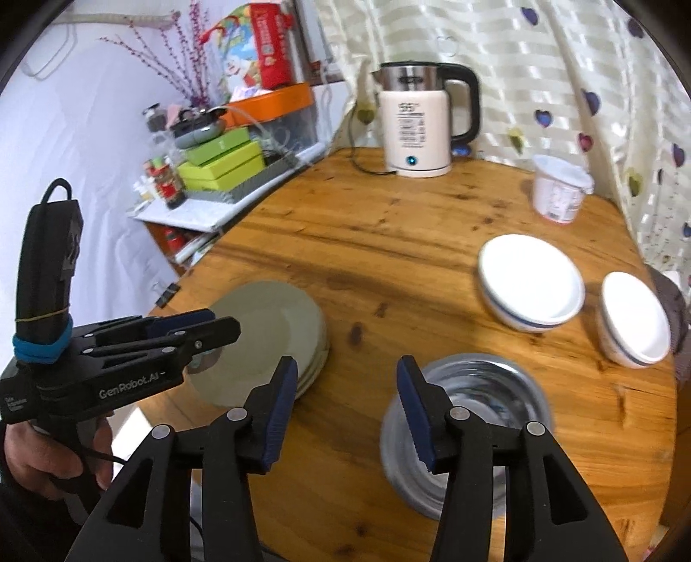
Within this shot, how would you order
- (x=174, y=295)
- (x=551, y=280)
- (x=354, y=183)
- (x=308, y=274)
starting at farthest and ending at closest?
(x=354, y=183)
(x=174, y=295)
(x=308, y=274)
(x=551, y=280)

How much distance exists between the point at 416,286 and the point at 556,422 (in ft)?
0.697

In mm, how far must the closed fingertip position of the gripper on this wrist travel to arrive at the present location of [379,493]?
125

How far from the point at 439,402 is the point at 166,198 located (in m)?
0.846

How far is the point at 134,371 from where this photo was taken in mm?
90

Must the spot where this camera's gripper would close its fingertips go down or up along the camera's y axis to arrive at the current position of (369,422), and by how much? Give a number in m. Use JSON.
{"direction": "down", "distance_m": 0.072}

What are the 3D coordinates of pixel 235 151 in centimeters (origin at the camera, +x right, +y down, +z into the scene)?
(-26.4, -34.3, 53.5)

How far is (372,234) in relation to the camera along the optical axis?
0.373m

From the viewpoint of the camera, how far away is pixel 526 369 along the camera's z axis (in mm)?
202

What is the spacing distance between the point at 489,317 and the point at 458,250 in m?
0.110

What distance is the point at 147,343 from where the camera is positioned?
114 millimetres

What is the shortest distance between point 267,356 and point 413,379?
179mm

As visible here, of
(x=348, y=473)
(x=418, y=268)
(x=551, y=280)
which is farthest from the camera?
(x=418, y=268)

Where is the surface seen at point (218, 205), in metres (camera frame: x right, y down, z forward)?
(-0.306, -0.211, 0.566)

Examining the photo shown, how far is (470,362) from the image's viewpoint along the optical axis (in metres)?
0.184

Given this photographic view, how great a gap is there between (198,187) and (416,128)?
56.9cm

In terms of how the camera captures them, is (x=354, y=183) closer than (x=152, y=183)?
Yes

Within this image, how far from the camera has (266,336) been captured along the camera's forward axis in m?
0.260

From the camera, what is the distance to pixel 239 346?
0.257 metres

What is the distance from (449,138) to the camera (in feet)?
1.424

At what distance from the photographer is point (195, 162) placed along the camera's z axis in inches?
20.03

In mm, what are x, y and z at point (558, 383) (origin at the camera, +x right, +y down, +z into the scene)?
(204, 86, 181)

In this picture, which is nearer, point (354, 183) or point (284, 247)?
point (284, 247)

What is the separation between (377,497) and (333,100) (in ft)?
2.931

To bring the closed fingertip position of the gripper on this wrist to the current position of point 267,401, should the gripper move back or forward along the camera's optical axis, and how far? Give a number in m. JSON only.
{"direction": "back", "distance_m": 0.044}

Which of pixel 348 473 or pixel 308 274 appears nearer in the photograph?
pixel 348 473

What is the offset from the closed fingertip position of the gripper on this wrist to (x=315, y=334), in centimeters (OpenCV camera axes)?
(-2.7, 0.1, 10.8)
